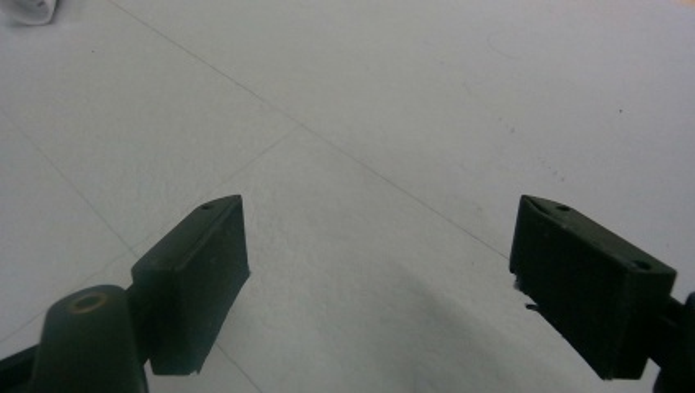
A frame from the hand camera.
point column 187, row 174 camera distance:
15.8cm
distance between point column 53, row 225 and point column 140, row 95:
8.0cm
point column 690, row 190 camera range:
17.1cm
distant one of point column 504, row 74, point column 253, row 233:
point column 504, row 74
